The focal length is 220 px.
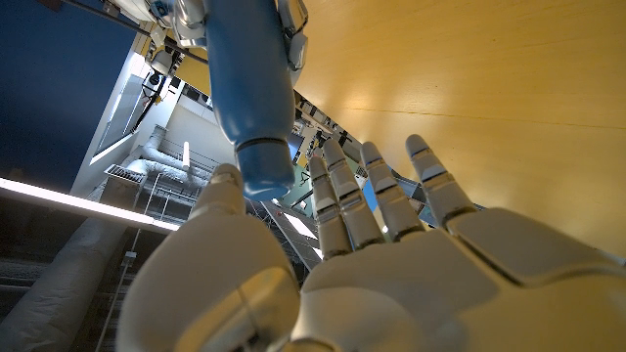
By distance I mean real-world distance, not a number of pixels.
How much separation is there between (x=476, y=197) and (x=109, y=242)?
3.499m

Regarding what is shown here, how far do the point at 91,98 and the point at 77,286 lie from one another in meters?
3.039

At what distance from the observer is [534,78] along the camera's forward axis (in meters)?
0.352

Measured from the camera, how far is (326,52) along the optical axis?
628 millimetres

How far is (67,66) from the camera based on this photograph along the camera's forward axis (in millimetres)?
3212

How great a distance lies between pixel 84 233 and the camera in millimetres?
2391

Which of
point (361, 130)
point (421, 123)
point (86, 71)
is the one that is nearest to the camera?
point (421, 123)

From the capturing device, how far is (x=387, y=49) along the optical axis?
1.555 ft

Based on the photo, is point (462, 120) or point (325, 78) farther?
point (325, 78)

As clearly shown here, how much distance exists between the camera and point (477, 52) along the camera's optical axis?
0.363 m

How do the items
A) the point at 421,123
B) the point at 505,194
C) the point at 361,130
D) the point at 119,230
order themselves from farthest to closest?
the point at 119,230 > the point at 361,130 > the point at 505,194 > the point at 421,123

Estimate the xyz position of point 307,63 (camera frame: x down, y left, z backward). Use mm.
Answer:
(-405, 24, -769)

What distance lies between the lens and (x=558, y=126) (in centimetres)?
41.2

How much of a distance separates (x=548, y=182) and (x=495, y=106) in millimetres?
353

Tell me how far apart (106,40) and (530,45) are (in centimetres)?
505.4

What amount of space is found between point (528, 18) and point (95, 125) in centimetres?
518.7

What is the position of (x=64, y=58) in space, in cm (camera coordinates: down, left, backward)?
(-172.9, 364.8, -316.8)

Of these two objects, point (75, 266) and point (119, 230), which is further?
point (119, 230)

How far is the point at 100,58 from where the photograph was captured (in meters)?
3.393

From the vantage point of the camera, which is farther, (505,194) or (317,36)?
(505,194)

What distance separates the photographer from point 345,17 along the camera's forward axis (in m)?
0.453

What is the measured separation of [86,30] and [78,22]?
0.349 ft

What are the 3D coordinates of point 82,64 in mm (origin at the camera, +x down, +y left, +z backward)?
(-1720, 3519, -3299)
